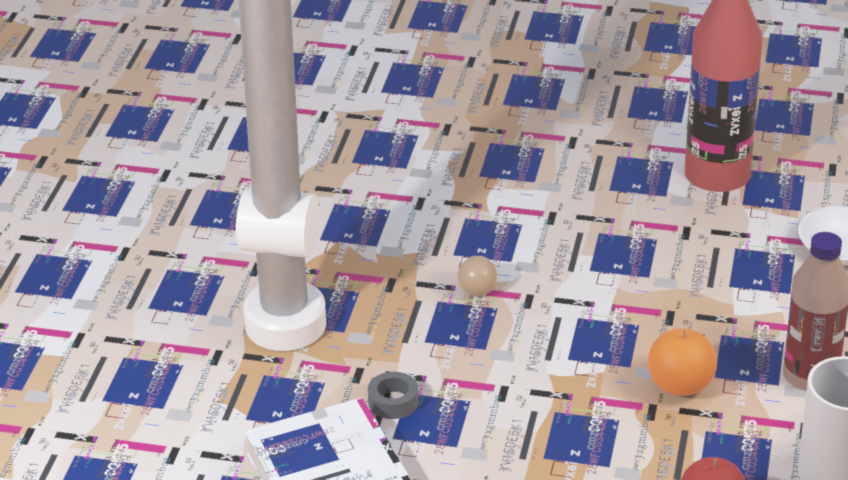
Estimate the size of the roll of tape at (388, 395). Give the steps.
Real span ≈ 4.9 cm
Edges: (368, 395), (417, 395)
Apparent span = 417 - 368 = 49 px
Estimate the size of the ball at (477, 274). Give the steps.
Real span ≈ 4.1 cm
Edges: (477, 256), (477, 295)
Apparent span = 295 - 256 = 39 px
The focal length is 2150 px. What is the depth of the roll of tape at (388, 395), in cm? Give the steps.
Depth = focal length * real span / apparent span = 2150 * 4.9 / 49 = 215.0 cm
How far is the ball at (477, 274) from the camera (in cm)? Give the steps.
Depth = focal length * real span / apparent span = 2150 * 4.1 / 39 = 226.0 cm
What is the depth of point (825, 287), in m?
2.103
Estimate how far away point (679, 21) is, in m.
2.749
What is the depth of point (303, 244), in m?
2.161
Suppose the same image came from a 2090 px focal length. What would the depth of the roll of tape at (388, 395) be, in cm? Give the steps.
Depth = focal length * real span / apparent span = 2090 * 4.9 / 49 = 209.0 cm
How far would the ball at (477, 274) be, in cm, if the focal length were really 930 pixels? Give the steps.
Depth = focal length * real span / apparent span = 930 * 4.1 / 39 = 97.8 cm
